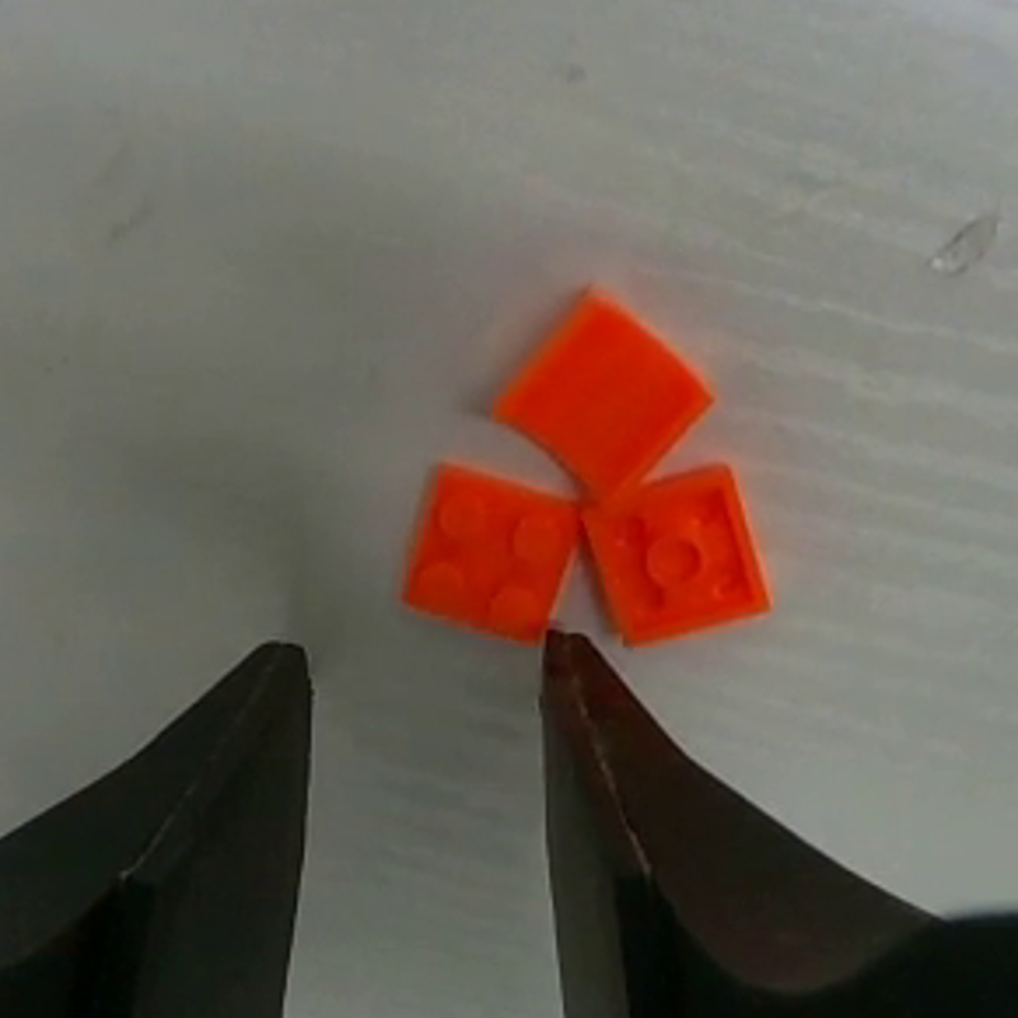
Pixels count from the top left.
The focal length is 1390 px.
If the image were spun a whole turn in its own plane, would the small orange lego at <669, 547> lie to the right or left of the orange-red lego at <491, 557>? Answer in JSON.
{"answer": "right"}
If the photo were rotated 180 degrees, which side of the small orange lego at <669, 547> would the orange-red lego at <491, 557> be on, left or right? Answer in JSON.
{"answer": "right"}
